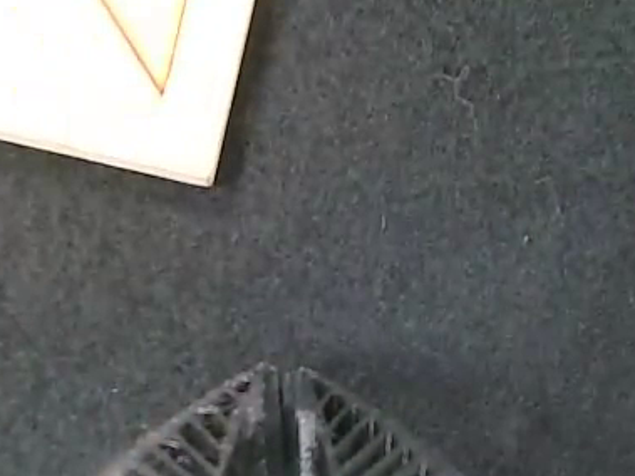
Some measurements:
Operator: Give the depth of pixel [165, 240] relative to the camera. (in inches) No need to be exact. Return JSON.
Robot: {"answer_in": 6}
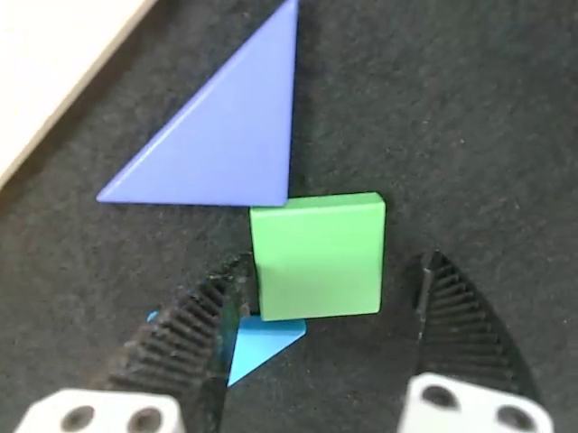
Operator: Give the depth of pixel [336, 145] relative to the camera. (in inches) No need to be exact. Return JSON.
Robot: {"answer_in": 4}
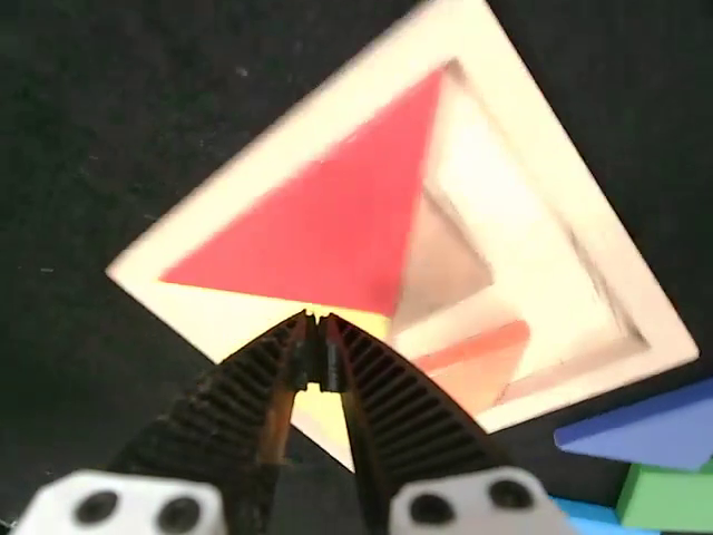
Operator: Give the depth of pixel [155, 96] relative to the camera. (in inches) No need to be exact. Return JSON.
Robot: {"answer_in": 5}
